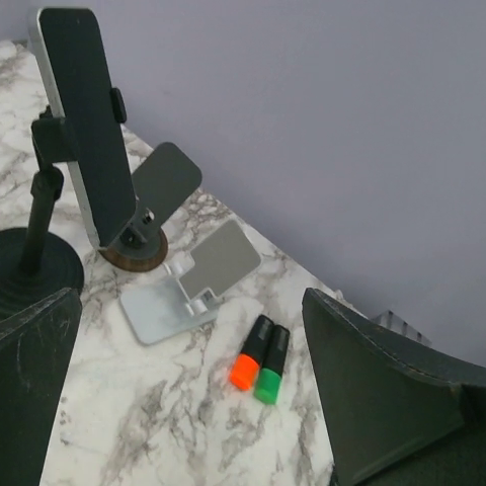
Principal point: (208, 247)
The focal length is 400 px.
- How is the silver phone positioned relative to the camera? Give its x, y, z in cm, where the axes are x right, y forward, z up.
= [-8.1, 22.5, 11.4]
